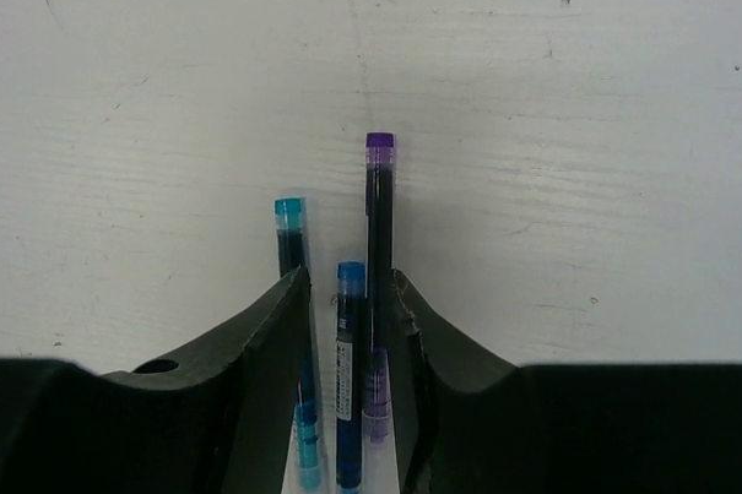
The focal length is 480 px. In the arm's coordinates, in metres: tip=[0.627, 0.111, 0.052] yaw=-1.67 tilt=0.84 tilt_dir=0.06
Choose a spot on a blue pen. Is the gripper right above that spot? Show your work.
Blue pen: pixel (350, 270)
Going straight down, the gripper lands at: (359, 270)
Gap right in the image: about -0.003 m
Gap up in the image: about 0.000 m
Image right, in the arm's axes = (cos(yaw), sin(yaw)) = (cos(-1.67), sin(-1.67)) = (-0.099, -0.995)
Image up, in the arm's axes = (-sin(yaw), cos(yaw)) = (0.995, -0.099)
Move = gap right * image right + gap up * image up = -0.003 * (-0.099, -0.995) + 0.000 * (0.995, -0.099) = (0.000, 0.003) m
New position = tip + move = (0.627, 0.111) + (0.000, 0.003) = (0.627, 0.114) m
Distance to move = sqrt(0.000^2 + 0.003^2) = 0.003 m
Lined up (within 0.02 m)? 0.003 < 0.02, so yes
